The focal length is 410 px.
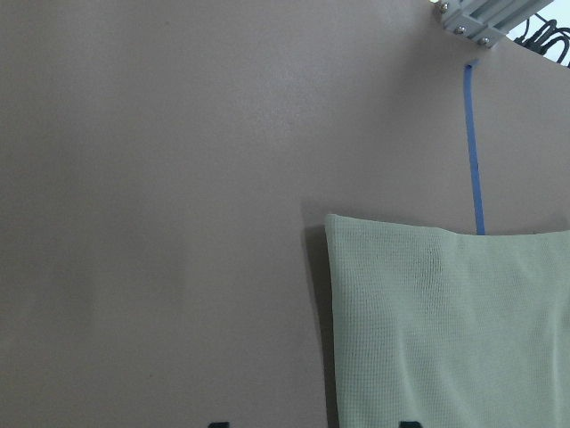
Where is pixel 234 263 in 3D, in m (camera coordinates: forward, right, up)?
(0.257, -0.032, -0.029)

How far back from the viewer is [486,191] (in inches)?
14.74

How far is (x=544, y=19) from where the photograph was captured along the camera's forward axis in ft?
1.864

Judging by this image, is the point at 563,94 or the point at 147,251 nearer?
the point at 147,251

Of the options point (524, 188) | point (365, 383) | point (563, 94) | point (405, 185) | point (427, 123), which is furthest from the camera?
point (563, 94)

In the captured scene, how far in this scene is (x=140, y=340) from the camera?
22.4cm

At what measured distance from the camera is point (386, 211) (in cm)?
32.0

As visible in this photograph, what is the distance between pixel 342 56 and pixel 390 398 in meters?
0.259

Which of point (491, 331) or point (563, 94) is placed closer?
point (491, 331)

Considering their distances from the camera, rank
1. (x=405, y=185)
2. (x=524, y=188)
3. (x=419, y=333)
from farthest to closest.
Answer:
(x=524, y=188) → (x=405, y=185) → (x=419, y=333)

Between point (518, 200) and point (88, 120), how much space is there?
0.370 meters

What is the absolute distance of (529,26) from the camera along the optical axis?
56.4 centimetres

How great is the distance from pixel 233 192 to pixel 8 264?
0.420 feet

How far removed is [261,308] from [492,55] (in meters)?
0.363

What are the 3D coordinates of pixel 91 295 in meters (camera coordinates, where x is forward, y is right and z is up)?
(0.219, -0.103, -0.042)

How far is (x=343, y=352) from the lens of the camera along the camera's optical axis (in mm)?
273

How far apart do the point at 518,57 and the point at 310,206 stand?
12.94 inches

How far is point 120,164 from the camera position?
24.1 cm

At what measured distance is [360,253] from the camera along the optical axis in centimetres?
29.4

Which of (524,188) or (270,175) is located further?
(524,188)

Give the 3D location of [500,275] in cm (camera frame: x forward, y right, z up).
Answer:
(35.6, 18.4, -5.0)

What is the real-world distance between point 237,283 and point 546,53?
21.65 inches

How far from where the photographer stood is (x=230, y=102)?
282 mm
